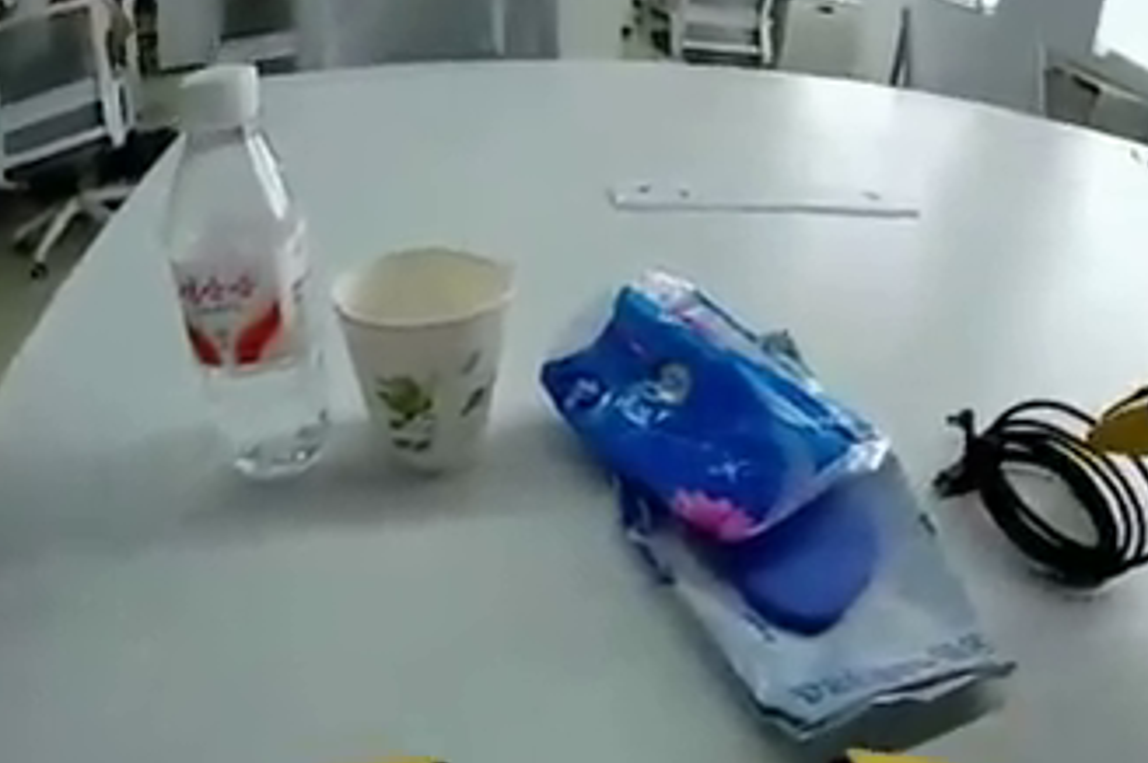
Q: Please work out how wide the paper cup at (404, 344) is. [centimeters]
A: 6.1 cm
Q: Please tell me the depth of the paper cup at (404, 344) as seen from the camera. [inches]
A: 10.6 in
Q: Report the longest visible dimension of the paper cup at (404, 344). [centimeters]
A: 9.0 cm
